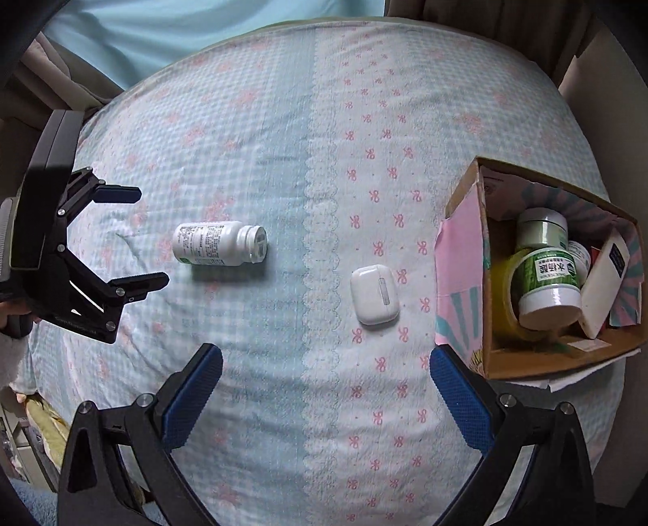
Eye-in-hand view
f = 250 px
Find the distance between the spot at pixel x=318, y=252 and the camera.
=> Approx. 265 mm
Depth to the spot at pixel x=299, y=164, please.
=> Approx. 285 mm
For the spot at pixel x=199, y=236 and the spot at pixel x=184, y=164, whose distance to the camera is larger?
=> The spot at pixel x=184, y=164
Pick the farther one: the spot at pixel x=405, y=407 or the spot at pixel x=474, y=96.
=> The spot at pixel x=474, y=96
If I'm looking through this camera, how far away is the spot at pixel x=133, y=323?
=> Approx. 278 mm
